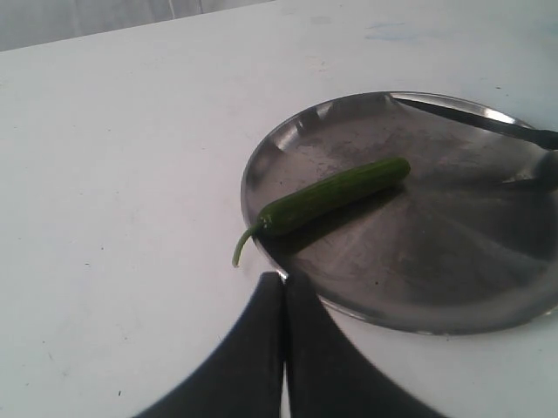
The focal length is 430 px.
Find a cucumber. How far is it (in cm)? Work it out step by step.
Location: (337, 191)
Endpoints: (237, 243), (401, 157)
Span in pixels = √((401 - 237)² + (243 - 157)²) = 185 px
Actual span ≈ 14.4 cm
Depth = focal length × actual span / span in pixels = 430 × 14.4 / 185 = 33.5 cm
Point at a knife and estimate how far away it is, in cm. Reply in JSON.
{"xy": [545, 138], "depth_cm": 34.8}
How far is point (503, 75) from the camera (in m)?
0.463
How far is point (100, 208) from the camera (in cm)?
34.9
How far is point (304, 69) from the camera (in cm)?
52.4
